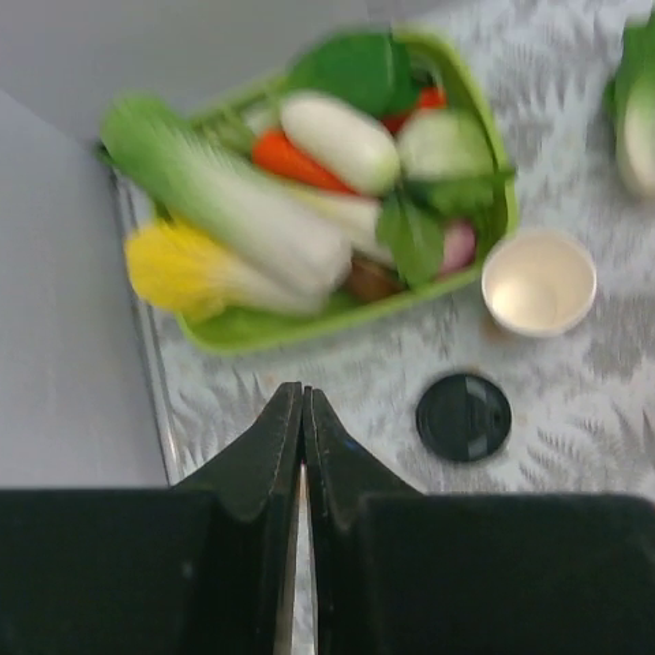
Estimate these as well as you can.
[request] 58 mm of clearance, enough for the black lid near (464, 412)?
Options: No | Yes
[reply] No
[request] What's the lidless white cup near (538, 273)'s width?
Options: 167 mm | 88 mm
[reply] 88 mm
